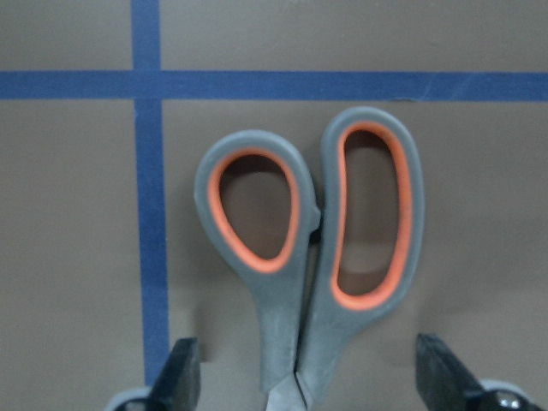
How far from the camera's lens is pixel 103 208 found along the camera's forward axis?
147 millimetres

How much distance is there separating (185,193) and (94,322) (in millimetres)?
61

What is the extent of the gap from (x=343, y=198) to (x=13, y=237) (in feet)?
0.405

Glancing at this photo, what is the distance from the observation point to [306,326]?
14.2 centimetres

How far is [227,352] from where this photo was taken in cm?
15.2

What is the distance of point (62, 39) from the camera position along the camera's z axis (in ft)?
0.459

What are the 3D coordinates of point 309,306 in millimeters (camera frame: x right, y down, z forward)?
(12, 36, 142)

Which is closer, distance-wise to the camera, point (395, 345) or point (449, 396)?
point (449, 396)

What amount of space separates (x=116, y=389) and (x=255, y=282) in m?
0.072

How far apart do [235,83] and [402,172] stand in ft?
0.220

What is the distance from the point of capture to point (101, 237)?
0.485 feet

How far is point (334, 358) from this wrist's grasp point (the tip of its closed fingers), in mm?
18

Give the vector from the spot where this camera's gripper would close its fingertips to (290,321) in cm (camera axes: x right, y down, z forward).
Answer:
(-0.7, -1.7, -2.0)

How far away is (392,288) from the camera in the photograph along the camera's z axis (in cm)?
14.3

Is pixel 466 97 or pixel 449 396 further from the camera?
pixel 466 97

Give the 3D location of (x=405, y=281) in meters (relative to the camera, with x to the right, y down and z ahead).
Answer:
(0.047, 0.027, 0.144)

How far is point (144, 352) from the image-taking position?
152mm

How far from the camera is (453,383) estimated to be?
0.379 feet

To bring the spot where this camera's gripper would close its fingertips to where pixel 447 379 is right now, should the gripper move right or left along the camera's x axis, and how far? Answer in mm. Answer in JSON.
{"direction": "right", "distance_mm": 40}

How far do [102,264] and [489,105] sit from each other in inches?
5.96

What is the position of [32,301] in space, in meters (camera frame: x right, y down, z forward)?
(-0.092, 0.036, 0.151)

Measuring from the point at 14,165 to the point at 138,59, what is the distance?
0.060 meters

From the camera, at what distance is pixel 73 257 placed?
0.149m
